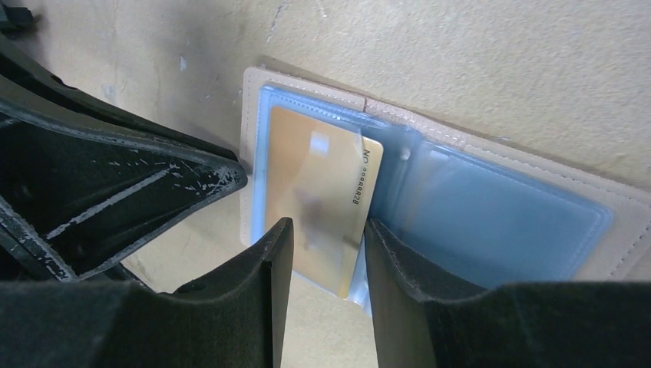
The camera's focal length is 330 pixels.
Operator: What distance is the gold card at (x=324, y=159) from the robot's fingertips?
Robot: 2.9 centimeters
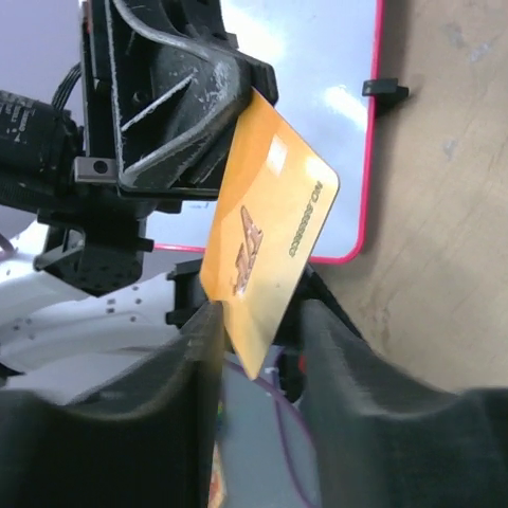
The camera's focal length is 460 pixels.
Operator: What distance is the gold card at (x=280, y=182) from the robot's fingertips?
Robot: 4.4 centimeters
